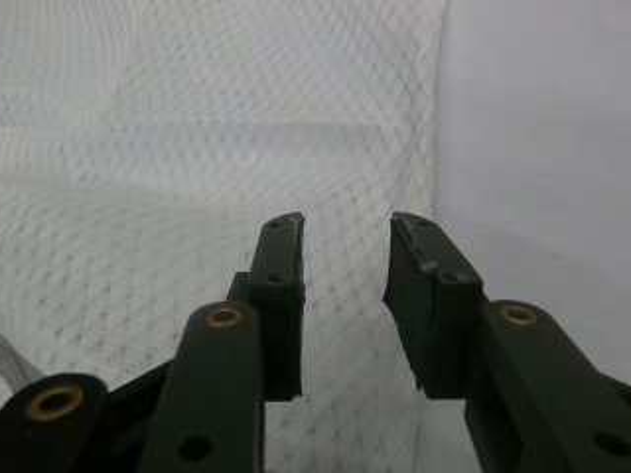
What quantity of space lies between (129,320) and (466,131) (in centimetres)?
13.3

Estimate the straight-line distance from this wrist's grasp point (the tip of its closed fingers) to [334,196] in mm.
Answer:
42

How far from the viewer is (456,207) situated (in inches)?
5.64

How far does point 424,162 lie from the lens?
0.151m

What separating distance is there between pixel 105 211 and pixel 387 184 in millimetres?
111

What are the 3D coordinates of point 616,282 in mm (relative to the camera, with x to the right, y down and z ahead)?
(87, 13, 121)

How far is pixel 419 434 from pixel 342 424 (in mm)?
19

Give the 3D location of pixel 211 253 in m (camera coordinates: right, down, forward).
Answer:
(-0.036, 0.006, 0.149)

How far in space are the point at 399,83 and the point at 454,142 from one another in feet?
0.119

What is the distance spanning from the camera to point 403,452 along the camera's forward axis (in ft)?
0.328

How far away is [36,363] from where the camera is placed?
0.136 meters

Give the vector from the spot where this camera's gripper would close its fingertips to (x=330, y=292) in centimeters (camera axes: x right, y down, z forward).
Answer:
(-0.6, 0.7, 0.9)

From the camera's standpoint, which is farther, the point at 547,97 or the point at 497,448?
the point at 547,97

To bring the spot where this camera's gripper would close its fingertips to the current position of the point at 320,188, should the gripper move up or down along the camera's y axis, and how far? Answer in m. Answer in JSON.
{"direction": "up", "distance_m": 0.026}

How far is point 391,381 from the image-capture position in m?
0.102

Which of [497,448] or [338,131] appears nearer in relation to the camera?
[497,448]

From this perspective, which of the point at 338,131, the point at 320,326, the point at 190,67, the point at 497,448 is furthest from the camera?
the point at 190,67

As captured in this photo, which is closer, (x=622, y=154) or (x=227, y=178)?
(x=622, y=154)

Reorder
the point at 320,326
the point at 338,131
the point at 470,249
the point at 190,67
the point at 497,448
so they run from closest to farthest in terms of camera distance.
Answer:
the point at 497,448 < the point at 320,326 < the point at 470,249 < the point at 338,131 < the point at 190,67

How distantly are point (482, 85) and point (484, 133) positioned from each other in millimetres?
23

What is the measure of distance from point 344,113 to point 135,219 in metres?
0.092

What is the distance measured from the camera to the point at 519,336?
67 millimetres

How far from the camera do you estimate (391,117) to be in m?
0.165

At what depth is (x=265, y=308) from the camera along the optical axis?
77 millimetres

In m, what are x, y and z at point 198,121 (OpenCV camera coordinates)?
(-0.050, -0.050, 0.184)

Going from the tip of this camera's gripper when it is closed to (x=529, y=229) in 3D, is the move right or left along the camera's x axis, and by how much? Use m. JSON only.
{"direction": "right", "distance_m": 0.057}

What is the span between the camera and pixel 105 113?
8.01 inches
